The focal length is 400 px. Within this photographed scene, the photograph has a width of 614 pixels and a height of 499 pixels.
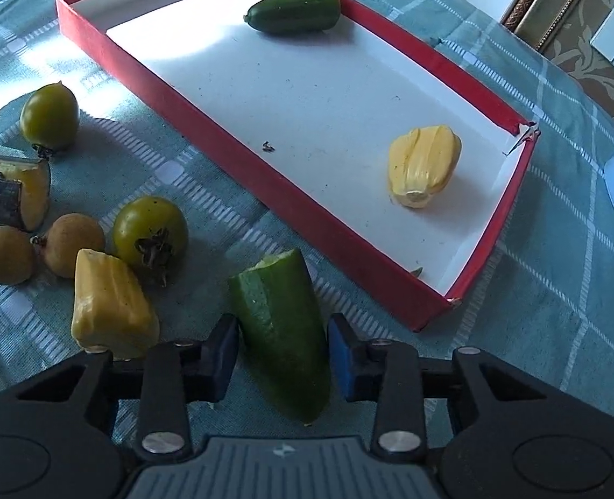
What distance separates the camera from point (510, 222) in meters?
0.258

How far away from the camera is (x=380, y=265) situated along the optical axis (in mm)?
175

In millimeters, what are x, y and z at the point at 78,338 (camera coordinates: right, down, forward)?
(-77, 31, 119)

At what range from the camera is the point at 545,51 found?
0.491 metres

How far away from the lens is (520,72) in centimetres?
39.0

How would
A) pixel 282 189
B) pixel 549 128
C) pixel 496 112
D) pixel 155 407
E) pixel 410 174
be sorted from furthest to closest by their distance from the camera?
1. pixel 549 128
2. pixel 496 112
3. pixel 410 174
4. pixel 282 189
5. pixel 155 407

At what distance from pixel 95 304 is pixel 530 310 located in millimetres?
239

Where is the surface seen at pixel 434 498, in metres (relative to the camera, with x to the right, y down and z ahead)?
(0.018, 0.035, 0.046)

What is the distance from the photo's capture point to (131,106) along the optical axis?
0.216 meters

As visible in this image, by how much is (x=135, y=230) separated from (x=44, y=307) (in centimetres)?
5.9

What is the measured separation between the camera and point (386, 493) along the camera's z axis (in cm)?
4.8

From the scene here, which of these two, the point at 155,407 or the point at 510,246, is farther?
the point at 510,246

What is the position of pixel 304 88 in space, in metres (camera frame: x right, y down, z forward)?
(-0.001, -0.107, 0.255)

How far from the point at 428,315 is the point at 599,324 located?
181 mm

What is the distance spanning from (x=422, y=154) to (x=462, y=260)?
63mm

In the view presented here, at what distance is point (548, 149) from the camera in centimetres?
32.3

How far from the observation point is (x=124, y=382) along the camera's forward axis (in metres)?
0.084

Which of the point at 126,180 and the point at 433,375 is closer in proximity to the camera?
the point at 433,375

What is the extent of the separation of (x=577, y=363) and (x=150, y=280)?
0.864ft

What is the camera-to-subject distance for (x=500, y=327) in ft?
0.705

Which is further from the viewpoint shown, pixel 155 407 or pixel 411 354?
pixel 411 354

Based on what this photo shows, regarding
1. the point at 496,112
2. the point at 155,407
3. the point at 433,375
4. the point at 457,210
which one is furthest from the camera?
the point at 496,112

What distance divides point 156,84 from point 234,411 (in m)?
0.166
